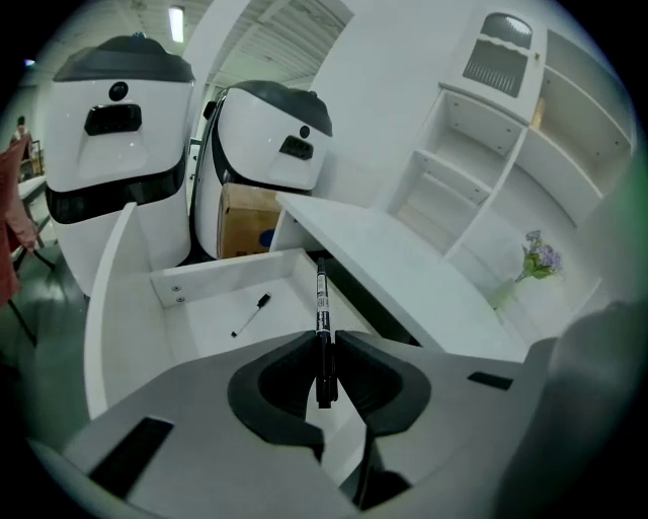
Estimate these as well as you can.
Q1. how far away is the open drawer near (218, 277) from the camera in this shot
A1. It's 24.3 centimeters away.

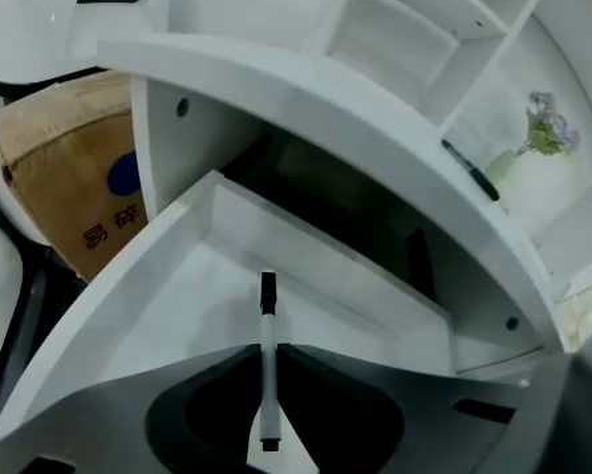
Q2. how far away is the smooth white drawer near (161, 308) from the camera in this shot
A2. It's 16.5 centimeters away.

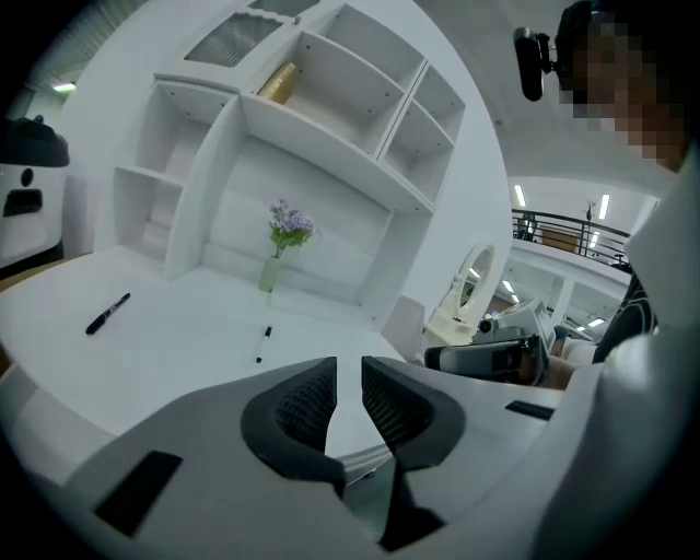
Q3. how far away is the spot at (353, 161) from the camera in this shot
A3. It's 45.2 centimeters away.

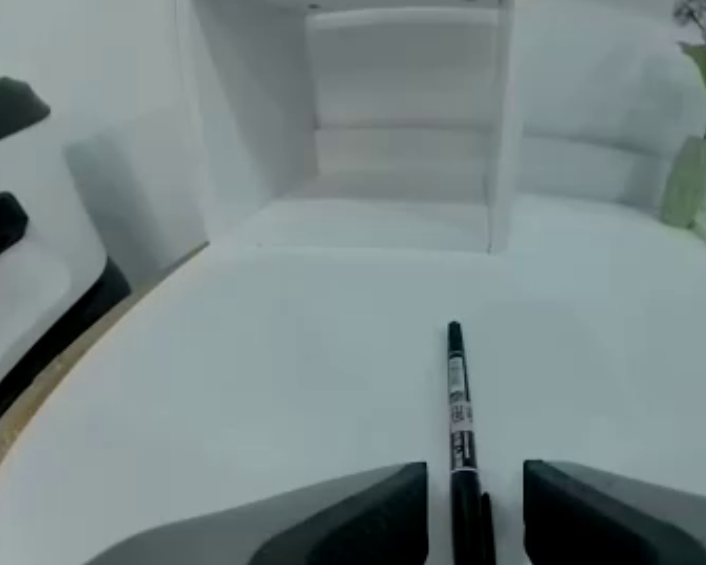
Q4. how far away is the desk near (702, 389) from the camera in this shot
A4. It's 10.3 centimeters away.

